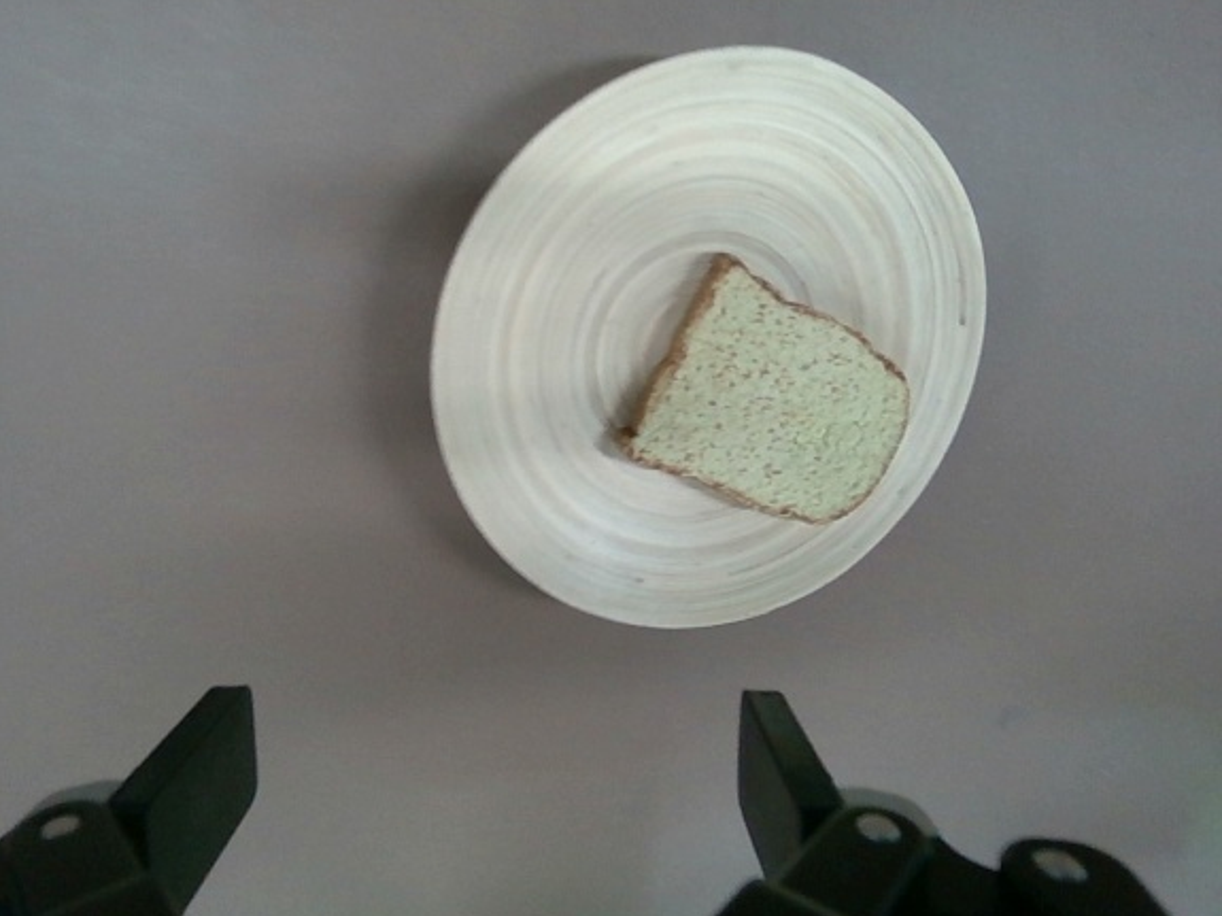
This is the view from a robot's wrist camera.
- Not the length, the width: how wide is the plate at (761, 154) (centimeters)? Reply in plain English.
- The true width of the plate at (761, 154) is 29.9cm.
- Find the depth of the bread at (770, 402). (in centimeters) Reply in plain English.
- Looking through the camera, the bread at (770, 402) is about 44.5cm away.
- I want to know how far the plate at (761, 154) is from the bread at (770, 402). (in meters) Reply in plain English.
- distance from the plate at (761, 154) to the bread at (770, 402) is roughly 0.129m
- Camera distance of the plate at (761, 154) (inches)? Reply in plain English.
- The camera sees the plate at (761, 154) at a depth of 16.1in.
